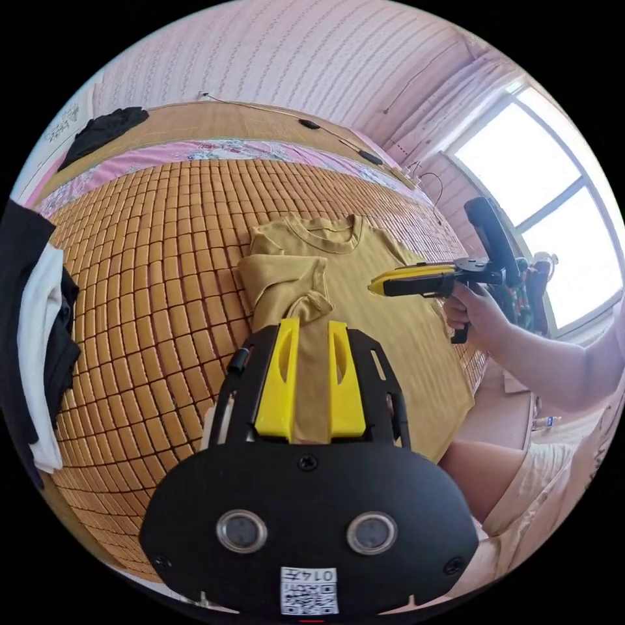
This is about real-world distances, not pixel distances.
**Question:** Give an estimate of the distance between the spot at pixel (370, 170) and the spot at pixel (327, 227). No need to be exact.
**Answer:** Roughly 77 cm.

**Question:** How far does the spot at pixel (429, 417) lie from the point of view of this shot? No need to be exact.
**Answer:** Roughly 35 cm.

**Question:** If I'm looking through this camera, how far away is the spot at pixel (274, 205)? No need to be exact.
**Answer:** Roughly 38 cm.

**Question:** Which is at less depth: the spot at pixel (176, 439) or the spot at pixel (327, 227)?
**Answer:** The spot at pixel (176, 439).

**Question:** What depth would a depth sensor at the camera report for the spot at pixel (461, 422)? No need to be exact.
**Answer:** Roughly 41 cm.

